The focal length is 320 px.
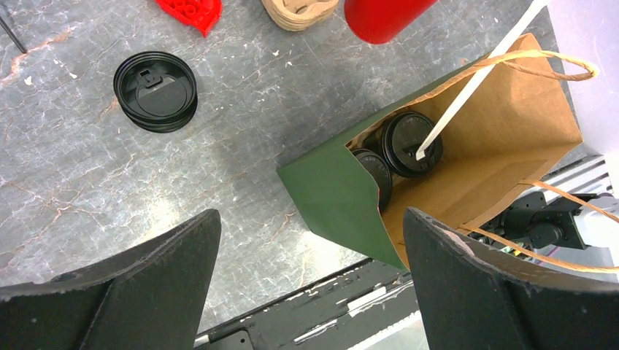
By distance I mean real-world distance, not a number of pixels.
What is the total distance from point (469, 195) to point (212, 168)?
328mm

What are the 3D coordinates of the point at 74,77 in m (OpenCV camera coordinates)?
(-0.306, -0.126, 0.399)

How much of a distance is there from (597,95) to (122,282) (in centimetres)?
89.9

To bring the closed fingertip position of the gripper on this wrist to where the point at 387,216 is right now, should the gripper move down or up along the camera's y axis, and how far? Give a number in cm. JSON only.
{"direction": "down", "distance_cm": 2.8}

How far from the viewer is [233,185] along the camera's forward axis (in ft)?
1.488

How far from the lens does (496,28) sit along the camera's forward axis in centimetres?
61.4

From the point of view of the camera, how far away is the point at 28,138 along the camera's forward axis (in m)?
0.383

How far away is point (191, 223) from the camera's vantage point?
0.392 feet

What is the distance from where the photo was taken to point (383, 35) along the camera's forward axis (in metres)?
0.505

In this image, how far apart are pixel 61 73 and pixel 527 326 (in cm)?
51.7

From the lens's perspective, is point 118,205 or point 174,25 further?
point 174,25

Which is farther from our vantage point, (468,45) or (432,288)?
(468,45)

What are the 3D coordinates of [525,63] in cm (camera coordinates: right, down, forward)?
(19.4, -10.3, 28.7)

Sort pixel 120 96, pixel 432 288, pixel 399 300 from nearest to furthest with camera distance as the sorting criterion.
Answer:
1. pixel 432 288
2. pixel 120 96
3. pixel 399 300

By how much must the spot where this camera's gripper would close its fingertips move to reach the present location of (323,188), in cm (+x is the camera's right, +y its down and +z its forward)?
(1.1, -0.6, 17.6)

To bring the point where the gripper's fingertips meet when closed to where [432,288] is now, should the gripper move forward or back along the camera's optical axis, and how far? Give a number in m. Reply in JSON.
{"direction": "back", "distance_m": 0.038}

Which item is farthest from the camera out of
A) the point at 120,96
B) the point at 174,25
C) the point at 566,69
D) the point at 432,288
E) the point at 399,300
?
the point at 566,69

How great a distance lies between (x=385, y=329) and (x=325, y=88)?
40.3 cm

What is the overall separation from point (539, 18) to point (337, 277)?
0.673 metres

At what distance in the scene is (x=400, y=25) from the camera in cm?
47.7

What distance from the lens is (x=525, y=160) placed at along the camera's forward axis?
306 mm

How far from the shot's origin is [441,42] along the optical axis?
0.573 meters

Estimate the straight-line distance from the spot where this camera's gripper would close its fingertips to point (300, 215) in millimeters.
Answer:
336

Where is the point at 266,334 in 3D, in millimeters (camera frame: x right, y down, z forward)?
(-70, 231, 458)

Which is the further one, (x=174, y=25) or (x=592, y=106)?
(x=592, y=106)

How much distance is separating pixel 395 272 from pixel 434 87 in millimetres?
370

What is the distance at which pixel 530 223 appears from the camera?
1.710 ft
